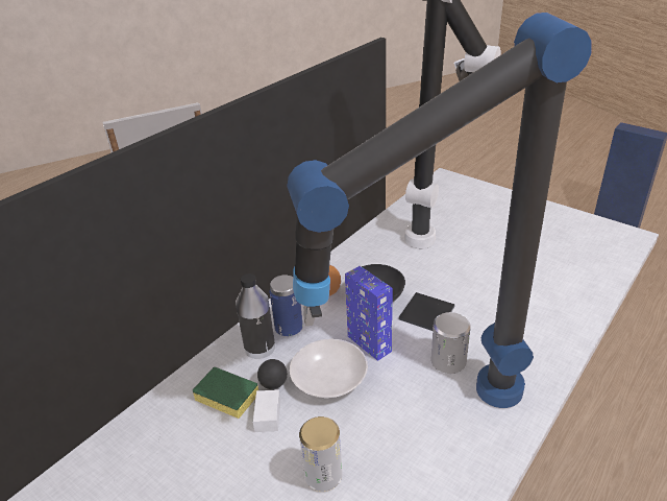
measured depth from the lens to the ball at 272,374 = 116 cm
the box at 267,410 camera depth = 111 cm
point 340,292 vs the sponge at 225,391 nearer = the sponge at 225,391
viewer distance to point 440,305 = 136 cm
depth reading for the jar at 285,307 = 126 cm
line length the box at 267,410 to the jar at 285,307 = 23 cm
